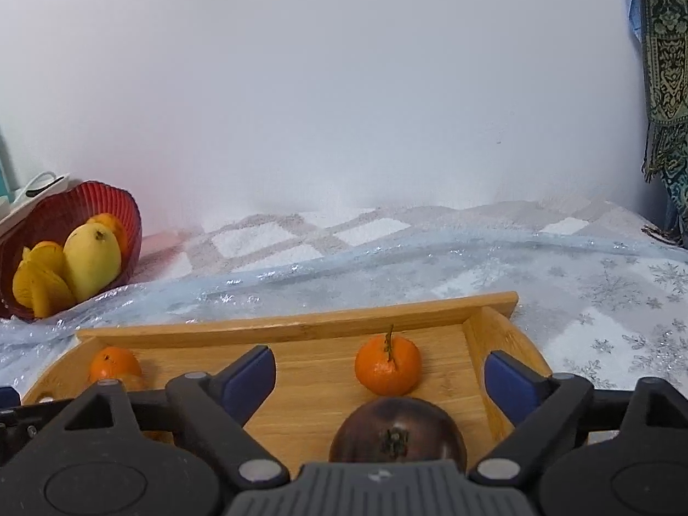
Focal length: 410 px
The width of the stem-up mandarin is 4.2 cm.
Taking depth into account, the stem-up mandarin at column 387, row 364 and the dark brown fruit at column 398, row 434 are 6.7 cm apart.
